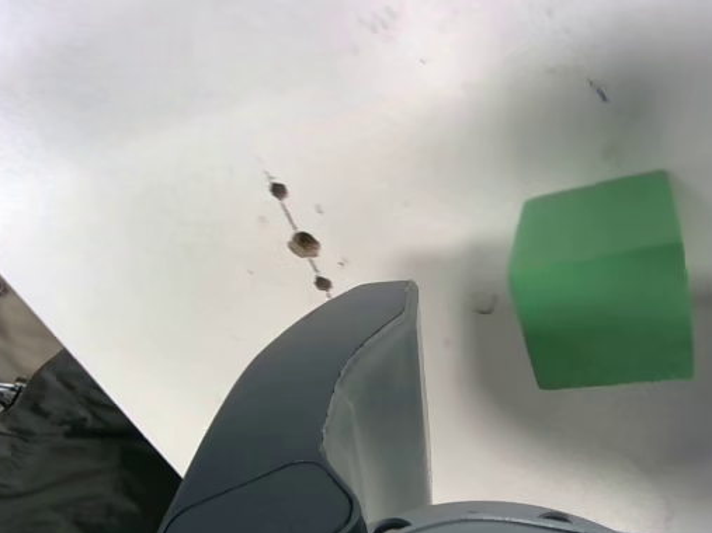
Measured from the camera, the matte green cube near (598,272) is 12.3 centimeters away.
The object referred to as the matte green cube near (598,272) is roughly 5.4 centimeters long.
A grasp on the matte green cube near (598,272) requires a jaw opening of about 3.8 centimeters.
